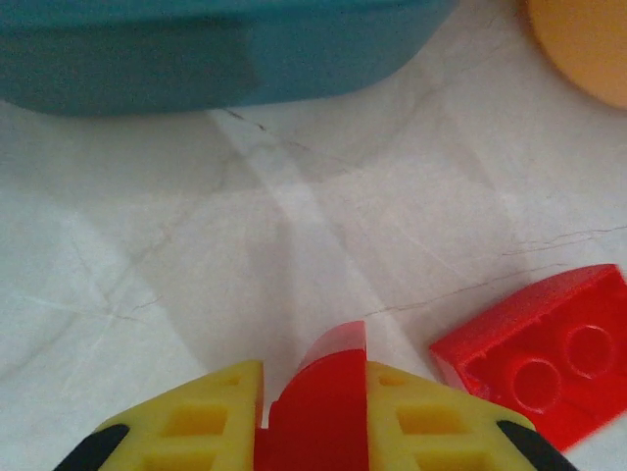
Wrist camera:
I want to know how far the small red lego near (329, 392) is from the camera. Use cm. Somewhere near 7.4 cm.
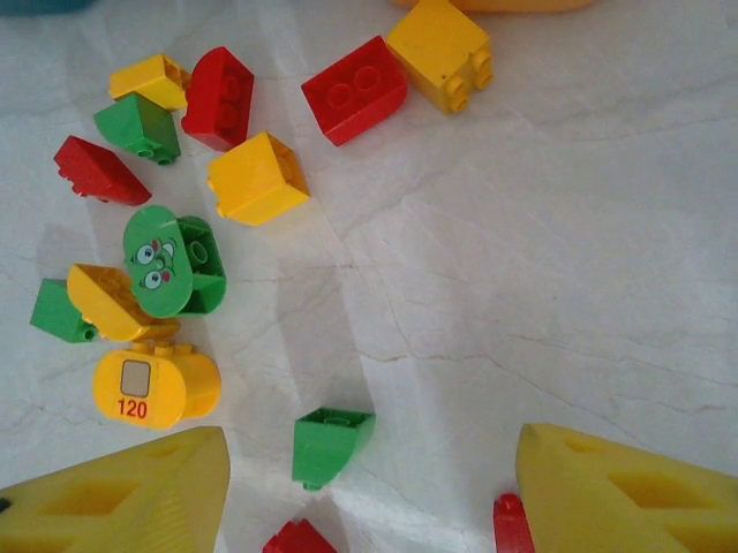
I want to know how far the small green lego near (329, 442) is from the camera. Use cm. Somewhere near 20.7 cm.
